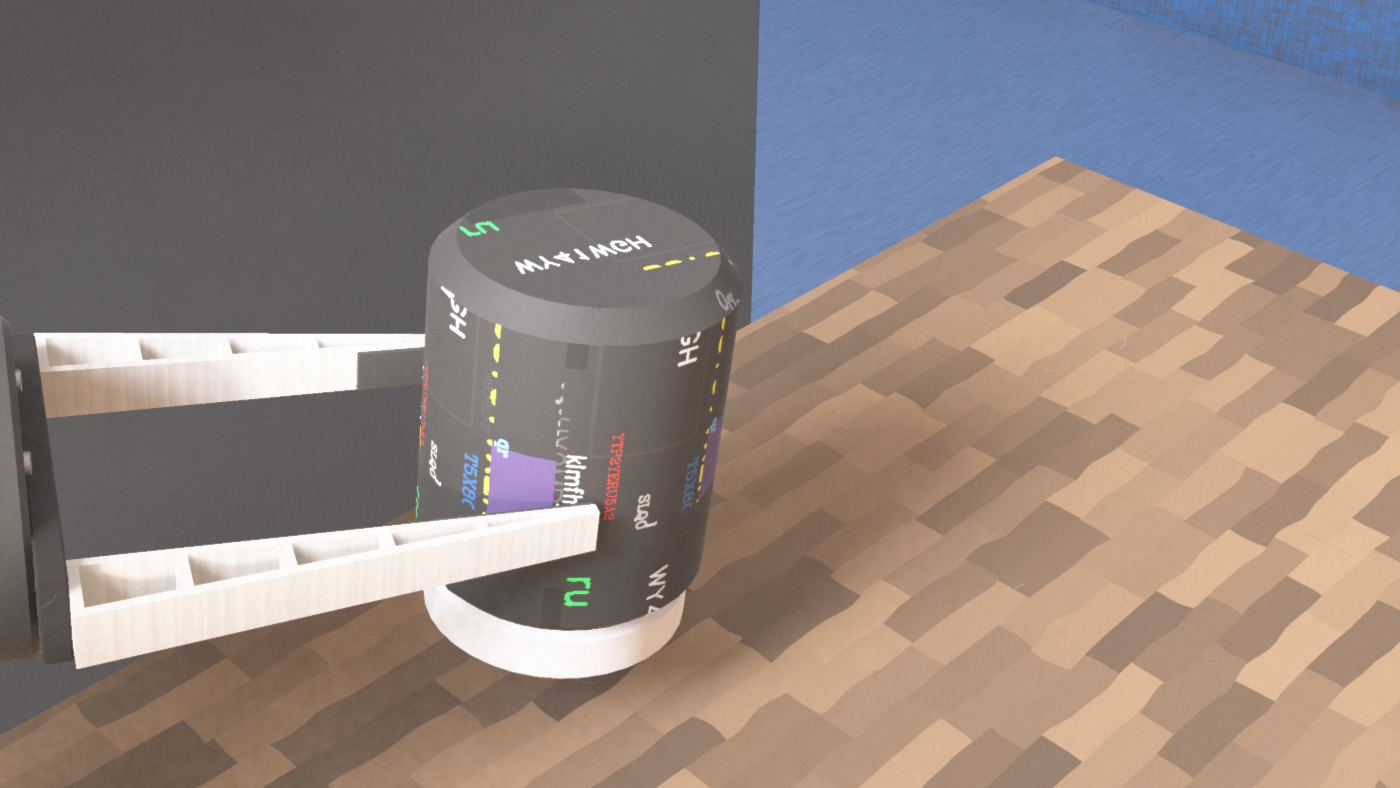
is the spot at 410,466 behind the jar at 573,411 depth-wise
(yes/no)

Yes

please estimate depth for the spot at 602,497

The spot at 602,497 lies at roughly 408 mm from the camera.

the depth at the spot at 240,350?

In this image, the depth of the spot at 240,350 is roughly 450 mm.

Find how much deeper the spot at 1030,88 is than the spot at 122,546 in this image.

The front-to-back separation from the spot at 122,546 back to the spot at 1030,88 is 1692 mm.

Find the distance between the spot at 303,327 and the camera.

In this image, the depth of the spot at 303,327 is roughly 724 mm.

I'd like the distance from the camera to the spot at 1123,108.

The camera's distance to the spot at 1123,108 comes out to 2347 mm.

